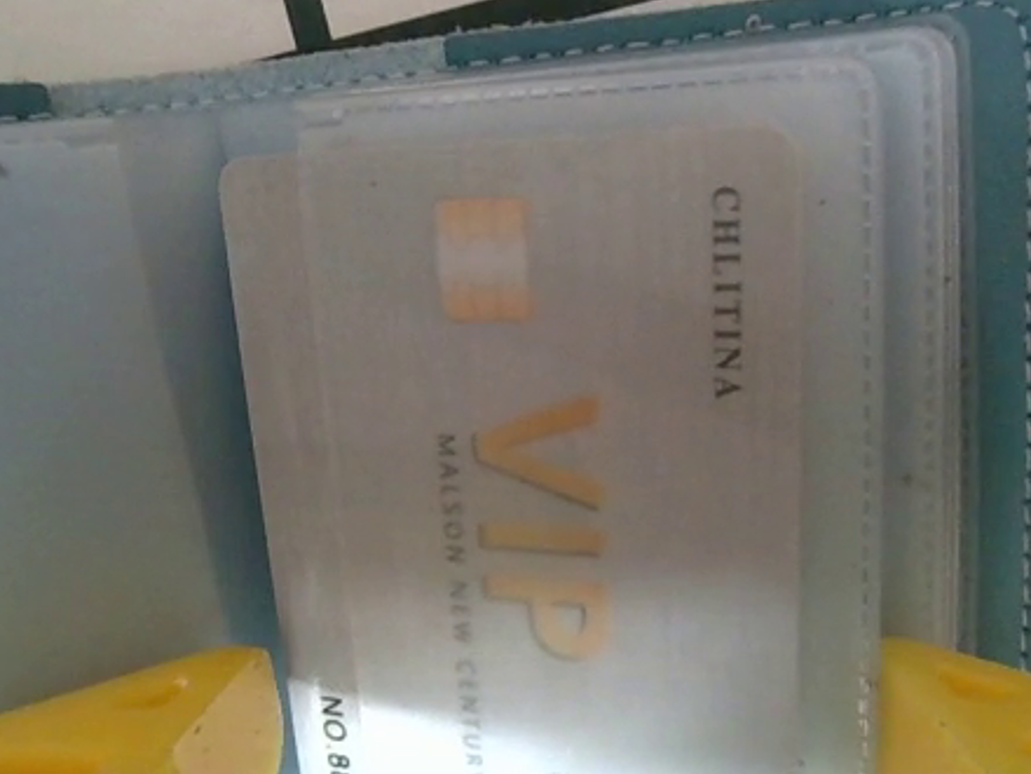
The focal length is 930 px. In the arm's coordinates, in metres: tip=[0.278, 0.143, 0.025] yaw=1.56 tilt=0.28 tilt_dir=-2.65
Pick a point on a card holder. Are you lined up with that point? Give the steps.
Card holder: pixel (1013, 299)
Where the gripper would land: (558, 694)
Gap right in the image ≈ 0.042 m
Gap up in the image ≈ 0.039 m
Image right, in the arm's axes = (cos(yaw), sin(yaw)) = (cos(1.56), sin(1.56)) = (0.011, 1.000)
Image up, in the arm's axes = (-sin(yaw), cos(yaw)) = (-1.000, 0.011)
Move = gap right × image right + gap up × image up = 0.042 × (0.011, 1.000) + 0.039 × (-1.000, 0.011) = (-0.039, 0.042) m
Target = tip + move = (0.278, 0.143) + (-0.039, 0.042) = (0.239, 0.185) m
Distance to move = √((-0.039)² + 0.042²) = 0.057 m
Lined up (within 0.02 m)? 0.057 ≥ 0.02, so no
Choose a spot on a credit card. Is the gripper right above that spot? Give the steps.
Credit card: pixel (563, 557)
Where the gripper would land: (558, 694)
Gap right in the image ≈ 0.001 m
Gap up in the image ≈ 0.018 m
Image right, in the arm's axes = (cos(yaw), sin(yaw)) = (cos(1.56), sin(1.56)) = (0.011, 1.000)
Image up, in the arm's axes = (-sin(yaw), cos(yaw)) = (-1.000, 0.011)
Move = gap right × image right + gap up × image up = 0.001 × (0.011, 1.000) + 0.018 × (-1.000, 0.011) = (-0.018, 0.001) m
Target = tip + move = (0.278, 0.143) + (-0.018, 0.001) = (0.260, 0.144) m
Distance to move = √((-0.018)² + 0.001²) = 0.018 m
Lined up (within 0.02 m)? 0.018 < 0.02, so yes
